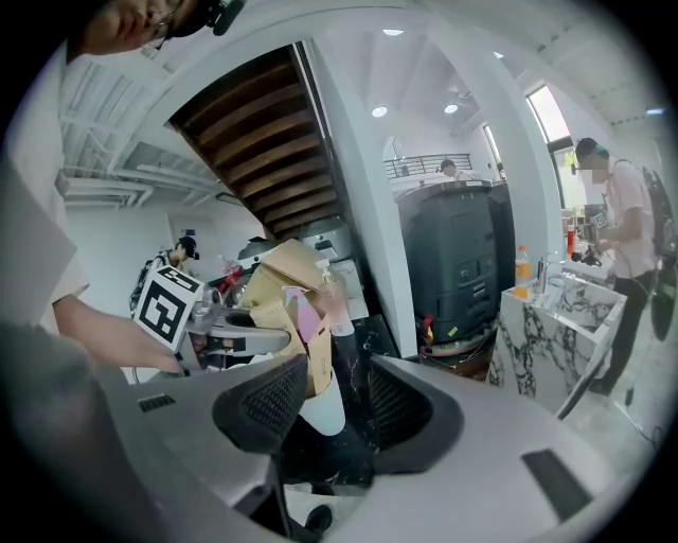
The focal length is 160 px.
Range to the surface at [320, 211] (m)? 2.34m.
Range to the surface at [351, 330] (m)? 0.51m.
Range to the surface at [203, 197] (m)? 2.06m.
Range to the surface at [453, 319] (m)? 0.82m.
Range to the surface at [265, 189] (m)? 1.76m.
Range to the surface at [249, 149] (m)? 1.27m.
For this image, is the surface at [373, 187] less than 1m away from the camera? Yes.
